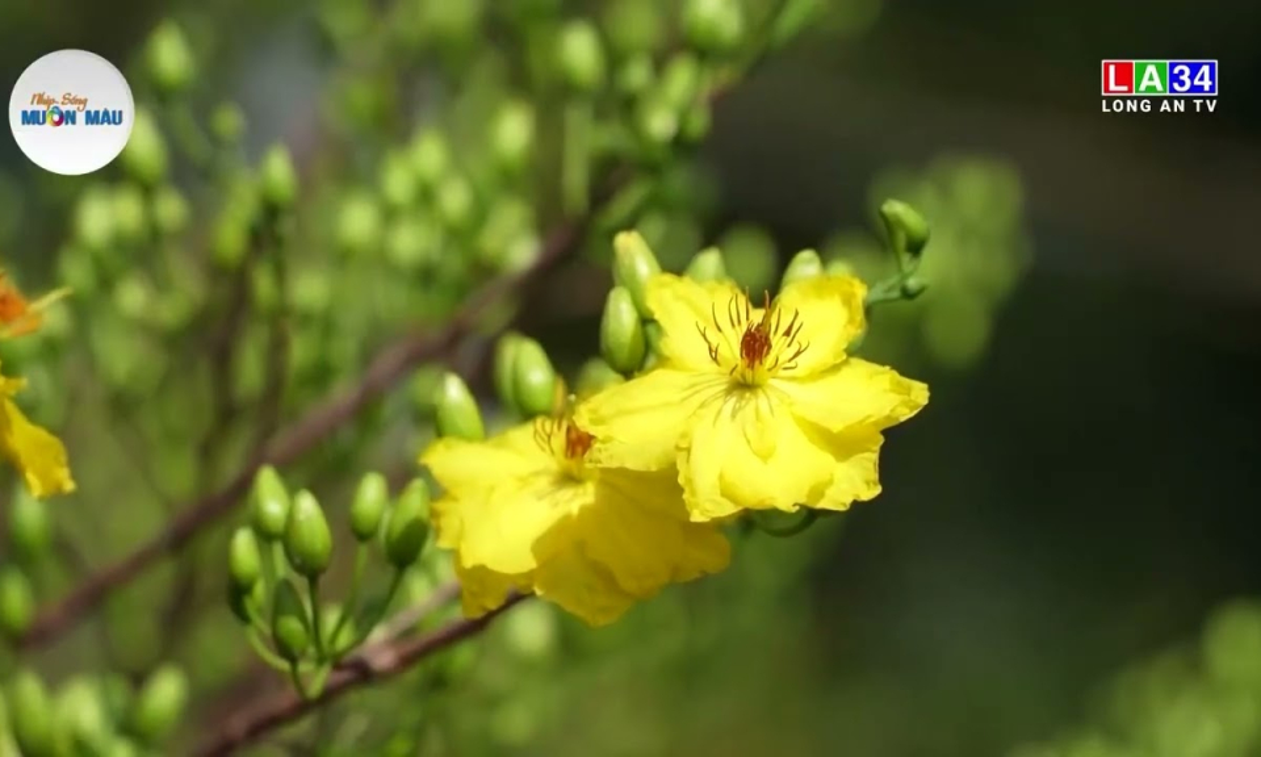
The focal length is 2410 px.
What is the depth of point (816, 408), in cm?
29.0
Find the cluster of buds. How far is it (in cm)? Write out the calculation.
Location: (301, 564)
Edge pixels: (254, 645), (414, 480)
Apparent size = sqrt((414 - 254)^2 + (645 - 480)^2) = 230 px
Actual size: about 3.0 cm
Distance = focal length * actual size / apparent size = 2410 * 3.0 / 230 = 31.4 cm
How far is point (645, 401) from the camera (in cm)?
28.8
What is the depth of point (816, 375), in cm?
29.6
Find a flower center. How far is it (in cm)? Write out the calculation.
Location: (754, 341)
Edge pixels: (696, 329), (807, 348)
Apparent size = sqrt((807 - 696)^2 + (348 - 329)^2) = 113 px
Actual size: about 1.4 cm
Distance = focal length * actual size / apparent size = 2410 * 1.4 / 113 = 29.9 cm
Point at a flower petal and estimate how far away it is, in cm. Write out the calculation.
Location: (855, 397)
Edge pixels: (773, 388), (928, 397)
Apparent size = sqrt((928 - 773)^2 + (397 - 388)^2) = 155 px
Actual size: about 1.8 cm
Distance = focal length * actual size / apparent size = 2410 * 1.8 / 155 = 28.0 cm
